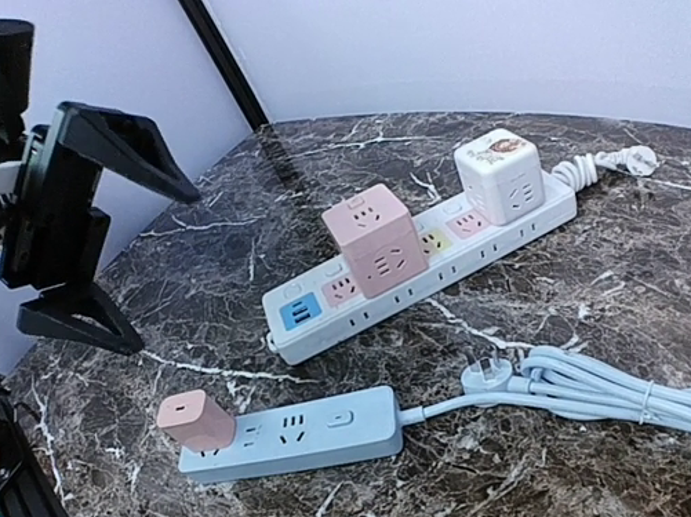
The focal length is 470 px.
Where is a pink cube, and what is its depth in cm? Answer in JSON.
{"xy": [371, 225], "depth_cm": 34.6}
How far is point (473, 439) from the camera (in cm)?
29.6
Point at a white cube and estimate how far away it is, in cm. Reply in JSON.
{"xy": [499, 166], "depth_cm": 33.3}
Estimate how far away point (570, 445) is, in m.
0.262
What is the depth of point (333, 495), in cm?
31.2
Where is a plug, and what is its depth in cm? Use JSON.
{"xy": [487, 375], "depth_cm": 29.6}
